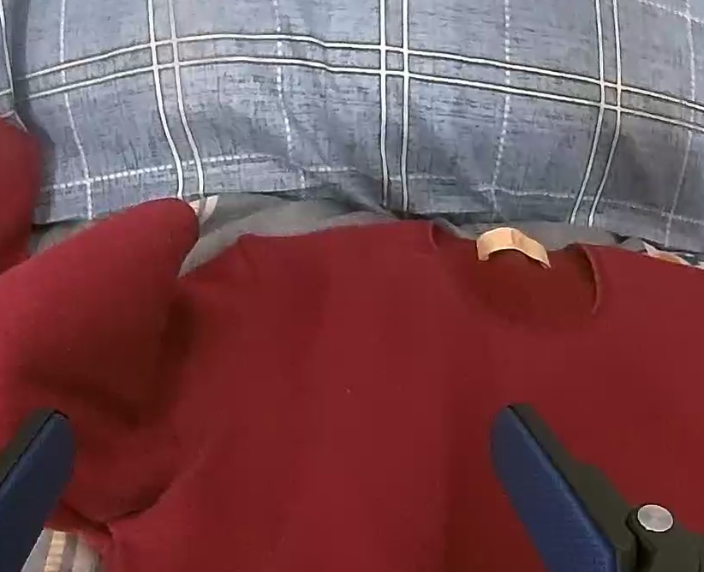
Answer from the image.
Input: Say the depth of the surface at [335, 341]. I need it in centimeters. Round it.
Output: 23 cm
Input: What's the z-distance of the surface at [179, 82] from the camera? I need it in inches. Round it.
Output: 12 in
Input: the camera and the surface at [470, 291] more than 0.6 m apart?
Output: no
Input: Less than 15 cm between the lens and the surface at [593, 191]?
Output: no
